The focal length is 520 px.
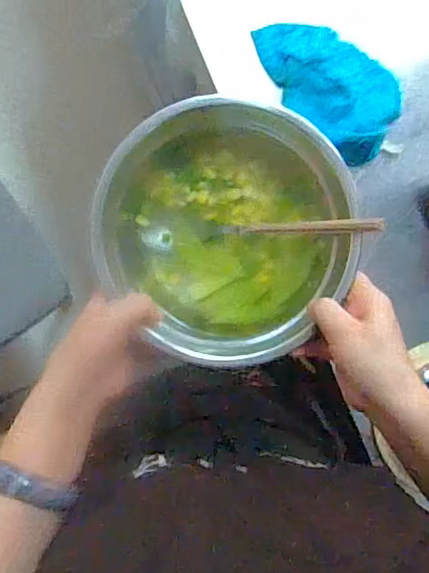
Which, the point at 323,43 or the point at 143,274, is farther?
the point at 323,43

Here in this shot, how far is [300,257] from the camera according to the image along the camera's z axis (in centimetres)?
45.2

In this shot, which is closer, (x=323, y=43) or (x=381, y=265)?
(x=323, y=43)

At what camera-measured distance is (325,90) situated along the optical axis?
1.729 ft

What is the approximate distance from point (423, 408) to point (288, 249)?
0.168 meters

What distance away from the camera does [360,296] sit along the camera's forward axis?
0.407 m

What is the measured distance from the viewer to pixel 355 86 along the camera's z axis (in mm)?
532

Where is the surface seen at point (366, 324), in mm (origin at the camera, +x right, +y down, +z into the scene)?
(113, 28, 389)

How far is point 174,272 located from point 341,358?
0.165 m

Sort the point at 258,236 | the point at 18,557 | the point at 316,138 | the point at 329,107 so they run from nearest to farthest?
the point at 18,557 < the point at 316,138 < the point at 258,236 < the point at 329,107

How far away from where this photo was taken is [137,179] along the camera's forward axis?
0.457 meters

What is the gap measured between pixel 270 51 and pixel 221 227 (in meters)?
0.214

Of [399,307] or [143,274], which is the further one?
[399,307]

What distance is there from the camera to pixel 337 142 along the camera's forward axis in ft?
1.740

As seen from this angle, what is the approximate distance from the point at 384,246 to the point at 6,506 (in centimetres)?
45.7

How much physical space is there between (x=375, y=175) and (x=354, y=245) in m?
0.184

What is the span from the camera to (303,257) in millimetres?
452

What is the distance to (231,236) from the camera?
1.520ft

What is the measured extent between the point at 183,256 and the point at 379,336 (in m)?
0.181

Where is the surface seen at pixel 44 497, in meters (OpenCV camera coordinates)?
(-0.119, 0.148, 0.368)

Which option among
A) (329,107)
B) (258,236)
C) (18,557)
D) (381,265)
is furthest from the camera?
(381,265)

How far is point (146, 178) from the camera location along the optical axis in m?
0.461

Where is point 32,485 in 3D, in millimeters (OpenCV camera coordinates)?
(-127, 139, 365)
